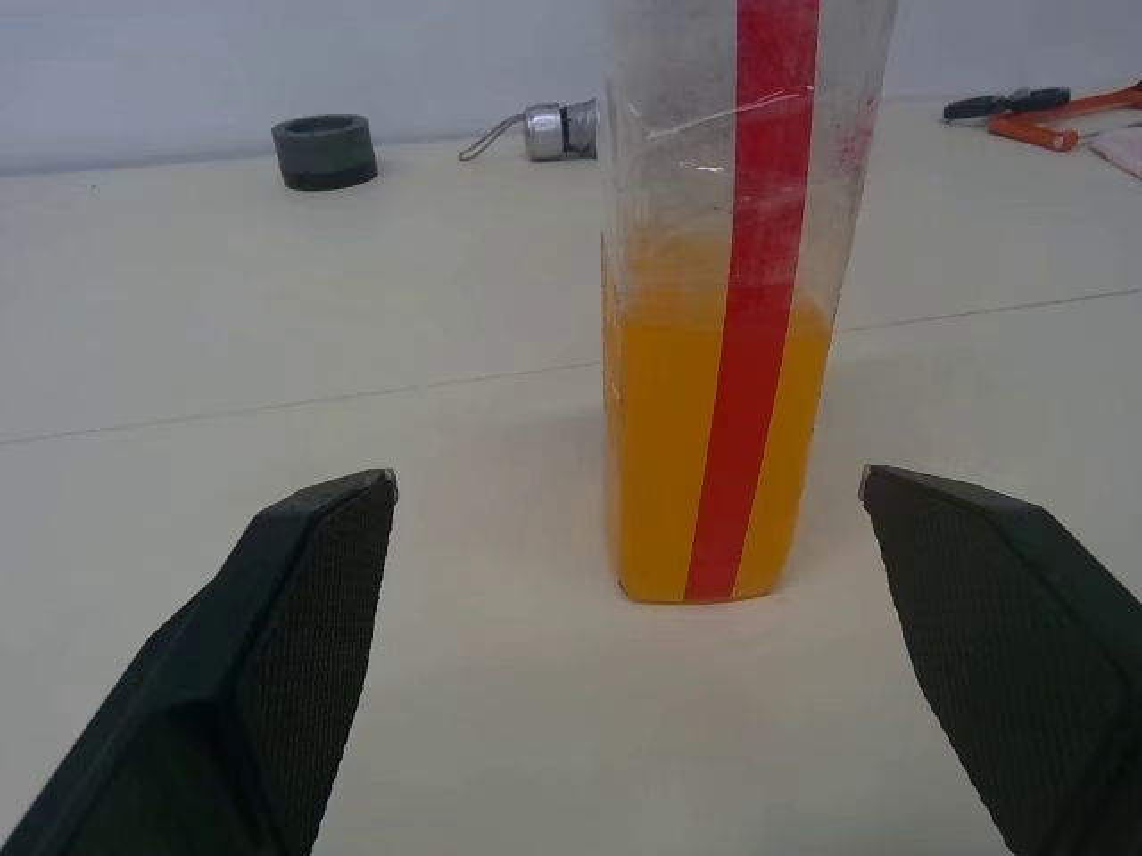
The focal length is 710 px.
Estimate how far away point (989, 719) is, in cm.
7.4
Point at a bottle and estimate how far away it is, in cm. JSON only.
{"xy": [739, 106], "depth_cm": 11.4}
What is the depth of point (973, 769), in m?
0.077
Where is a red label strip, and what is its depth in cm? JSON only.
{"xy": [775, 27], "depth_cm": 10.7}
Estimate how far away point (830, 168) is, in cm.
12.1
